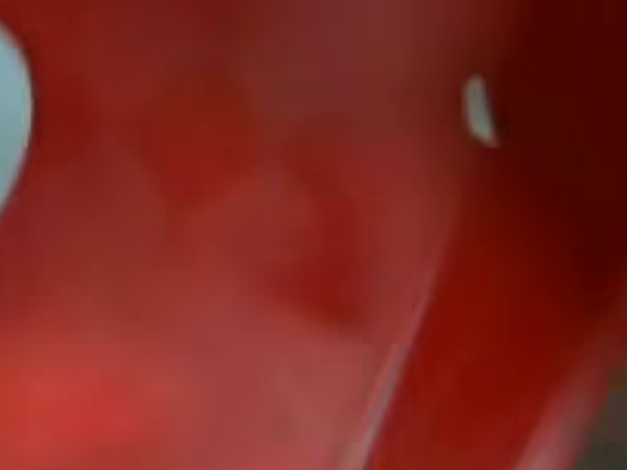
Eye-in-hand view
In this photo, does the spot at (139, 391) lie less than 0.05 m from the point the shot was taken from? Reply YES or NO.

NO.

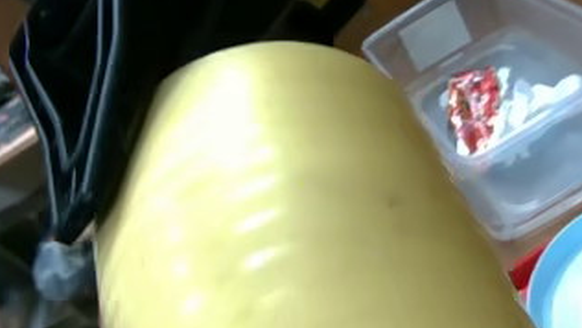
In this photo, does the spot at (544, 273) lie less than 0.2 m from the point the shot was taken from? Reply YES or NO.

NO.

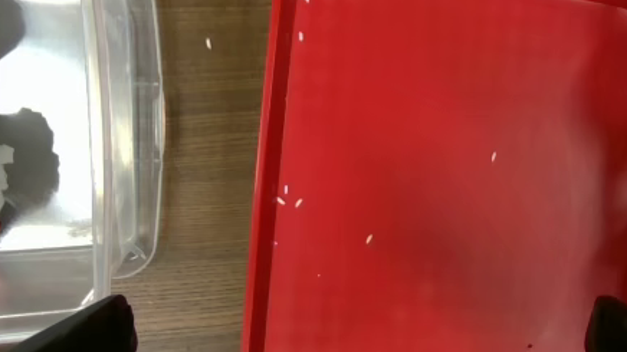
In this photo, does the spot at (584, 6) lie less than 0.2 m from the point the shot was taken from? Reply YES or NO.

NO.

